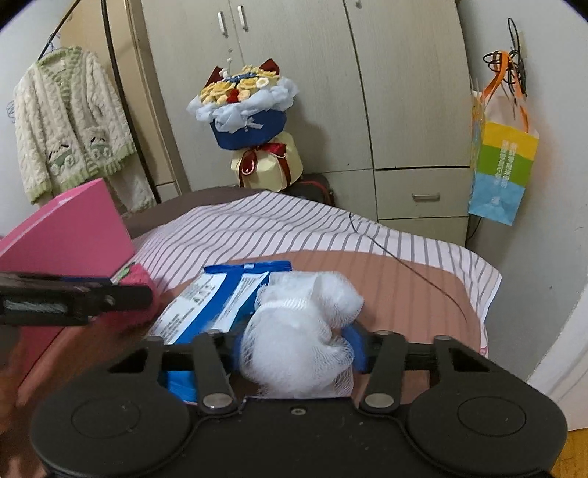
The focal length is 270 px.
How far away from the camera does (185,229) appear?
327 mm

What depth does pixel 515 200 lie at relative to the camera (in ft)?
1.248

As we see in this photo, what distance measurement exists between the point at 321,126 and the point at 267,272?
74.5 cm

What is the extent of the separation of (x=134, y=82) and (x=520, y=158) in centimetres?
139.1

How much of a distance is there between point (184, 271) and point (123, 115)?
3.652 ft

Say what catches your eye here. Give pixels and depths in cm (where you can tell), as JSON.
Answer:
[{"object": "brown cover", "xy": [404, 283], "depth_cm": 19.9}, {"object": "striped sheet", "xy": [257, 224]}]

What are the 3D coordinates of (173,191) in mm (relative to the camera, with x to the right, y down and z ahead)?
(-602, -331, 1203)

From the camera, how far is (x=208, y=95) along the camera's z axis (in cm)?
58.1

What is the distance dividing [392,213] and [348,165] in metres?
0.235

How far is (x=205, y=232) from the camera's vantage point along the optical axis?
31.8cm

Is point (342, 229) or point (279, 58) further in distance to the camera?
point (279, 58)

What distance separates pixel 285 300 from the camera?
0.119 meters

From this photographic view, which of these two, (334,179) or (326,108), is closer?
(326,108)

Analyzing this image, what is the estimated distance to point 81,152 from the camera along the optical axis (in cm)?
78.6

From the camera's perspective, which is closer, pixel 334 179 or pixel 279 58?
pixel 279 58

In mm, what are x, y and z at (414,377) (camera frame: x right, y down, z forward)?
(61, 61, 124)

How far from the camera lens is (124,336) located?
0.192m

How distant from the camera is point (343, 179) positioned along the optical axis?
894mm
